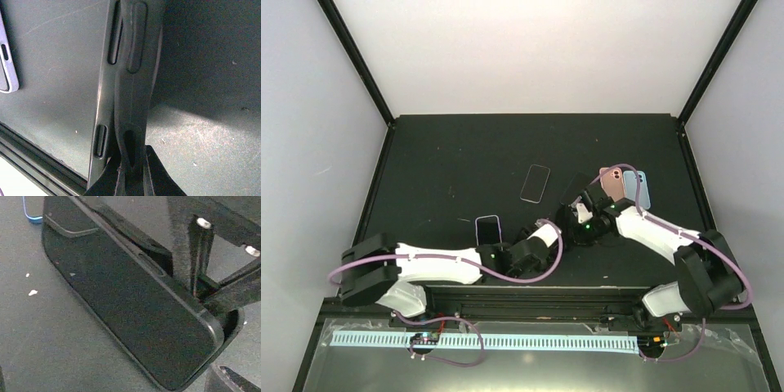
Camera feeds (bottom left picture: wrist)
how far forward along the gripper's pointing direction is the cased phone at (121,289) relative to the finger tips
I'd say 87 millimetres.

